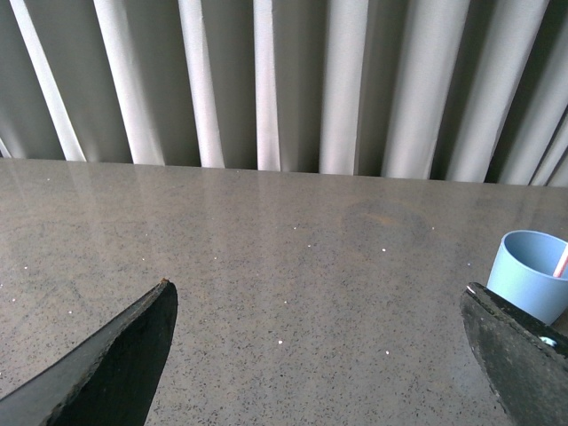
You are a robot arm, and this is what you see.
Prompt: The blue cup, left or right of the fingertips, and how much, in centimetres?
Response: 22.4 centimeters right

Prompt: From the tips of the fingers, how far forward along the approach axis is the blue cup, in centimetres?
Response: 17.9 centimeters

